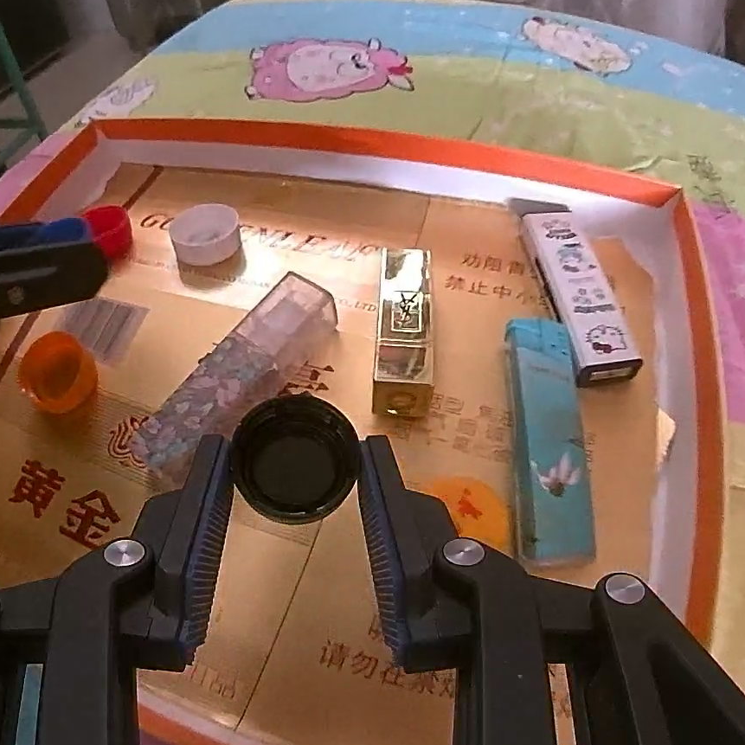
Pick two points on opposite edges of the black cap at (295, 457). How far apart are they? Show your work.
Physical size: about 3.0 cm
Edges: (295, 394), (295, 524)
Size in pixels = 524 - 394 = 130 px
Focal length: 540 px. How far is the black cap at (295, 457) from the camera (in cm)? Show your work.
Distance = focal length * physical size / size in pixels = 540 * 3.0 / 130 = 12.5 cm
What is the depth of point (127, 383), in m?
0.189
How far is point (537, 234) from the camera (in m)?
0.194
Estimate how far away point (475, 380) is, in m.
0.169
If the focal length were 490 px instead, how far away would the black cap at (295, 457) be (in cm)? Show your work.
Distance = focal length * physical size / size in pixels = 490 * 3.0 / 130 = 11.3 cm
